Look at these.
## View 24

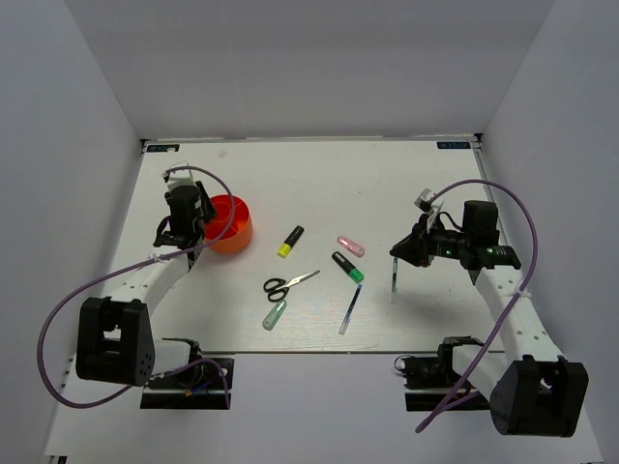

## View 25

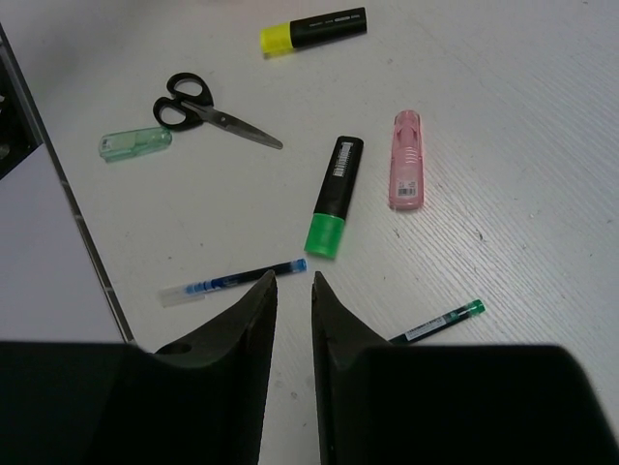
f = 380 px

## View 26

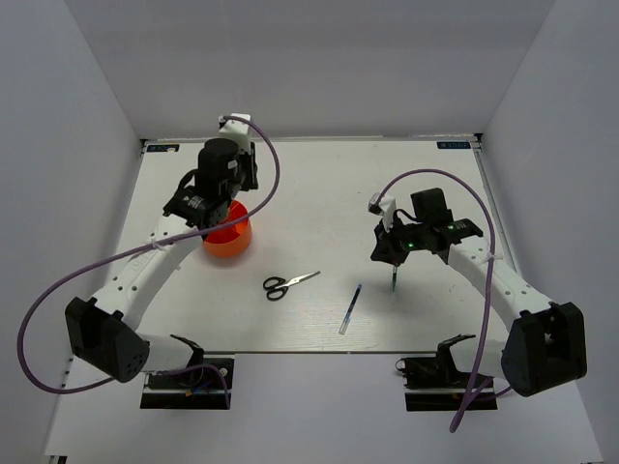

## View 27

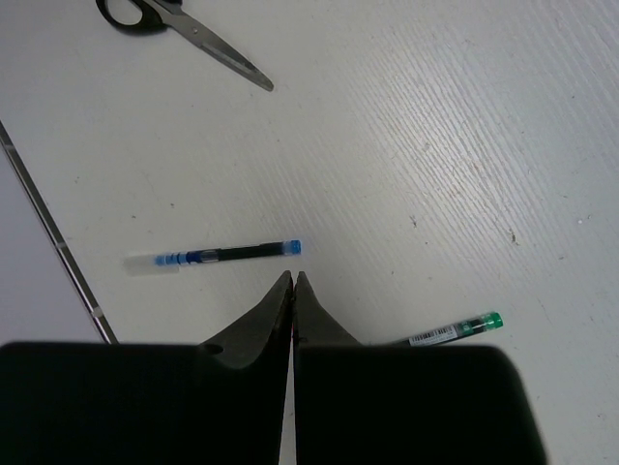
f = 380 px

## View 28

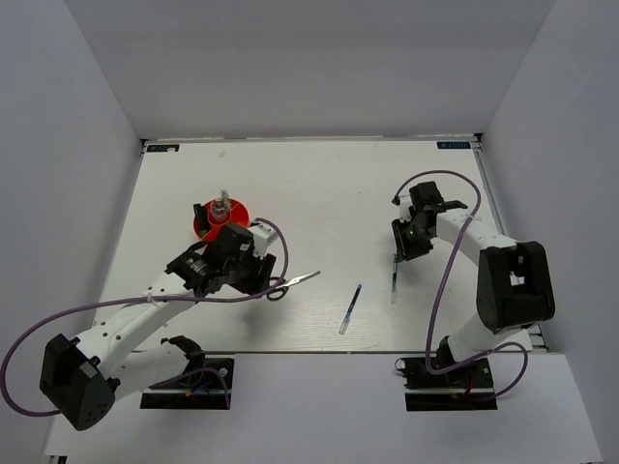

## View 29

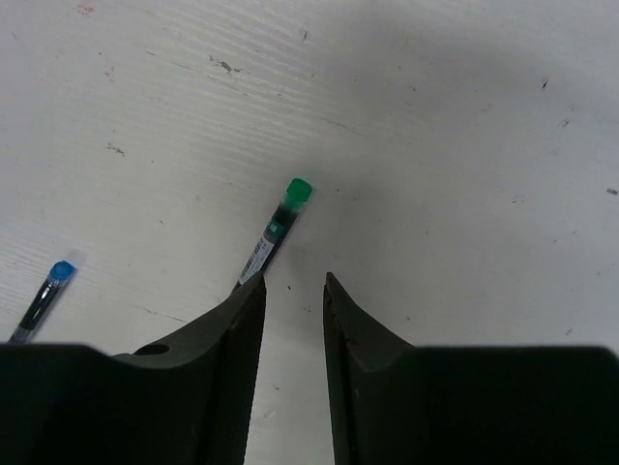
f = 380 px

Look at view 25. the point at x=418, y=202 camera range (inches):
11.6
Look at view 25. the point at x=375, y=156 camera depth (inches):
12.8
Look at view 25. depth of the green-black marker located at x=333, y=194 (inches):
12.3
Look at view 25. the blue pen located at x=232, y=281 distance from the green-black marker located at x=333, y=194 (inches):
4.5
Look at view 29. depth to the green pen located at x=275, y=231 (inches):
6.3
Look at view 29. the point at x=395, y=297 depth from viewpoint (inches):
7.1
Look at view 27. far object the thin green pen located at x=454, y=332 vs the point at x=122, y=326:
point at x=122, y=326
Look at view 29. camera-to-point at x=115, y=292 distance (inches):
8.1
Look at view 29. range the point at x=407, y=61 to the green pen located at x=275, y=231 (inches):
3.2
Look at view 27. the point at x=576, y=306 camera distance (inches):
9.1
